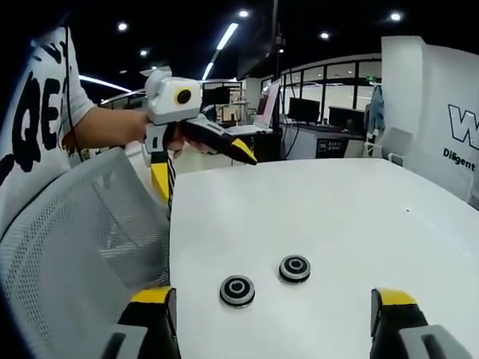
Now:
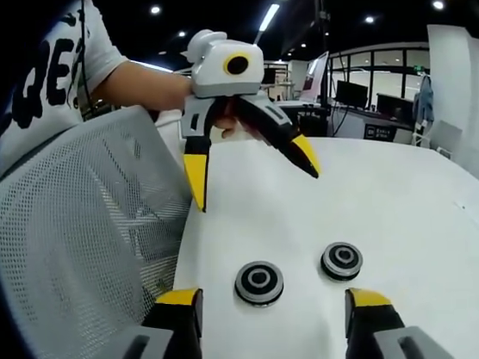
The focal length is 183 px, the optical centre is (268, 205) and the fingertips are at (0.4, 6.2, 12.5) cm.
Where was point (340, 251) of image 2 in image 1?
[292, 262]
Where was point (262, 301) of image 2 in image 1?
[241, 303]
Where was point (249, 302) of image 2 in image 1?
[231, 304]
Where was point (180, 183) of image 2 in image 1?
[156, 217]
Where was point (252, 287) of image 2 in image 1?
[233, 293]
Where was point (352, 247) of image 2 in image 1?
[302, 258]
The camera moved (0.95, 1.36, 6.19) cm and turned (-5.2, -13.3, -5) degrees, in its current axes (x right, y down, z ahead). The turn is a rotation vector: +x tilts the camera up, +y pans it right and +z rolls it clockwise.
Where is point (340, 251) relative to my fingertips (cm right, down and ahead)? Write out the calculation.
In image 1: (292, 262)
Lens distortion: small
Without the rotation = (292, 262) rotated by (5.2, 13.3, 5) degrees = (332, 251)
Parallax in x = 332 - 340 = -8 px, too small to triangulate
Depth by eye ~ 16.9 cm
Right of the camera ~ 7.3 cm
Down from the camera ~ 4.7 cm
From the fingertips = (right, down, depth) - fingertips = (7.3, 4.7, 16.9) - (0.4, 6.2, 12.5) = (6.9, -1.5, 4.4) cm
Is that point where the fingertips would close? no
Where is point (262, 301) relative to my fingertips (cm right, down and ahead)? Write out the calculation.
In image 1: (241, 303)
Lens distortion: too large to triangulate
Depth by eye ~ 13.5 cm
Right of the camera ~ -0.5 cm
Down from the camera ~ 8.0 cm
From the fingertips = (right, down, depth) - fingertips = (-0.5, 8.0, 13.5) - (0.4, 6.2, 12.5) = (-0.9, 1.8, 1.0) cm
Is that point where the fingertips would close? maybe
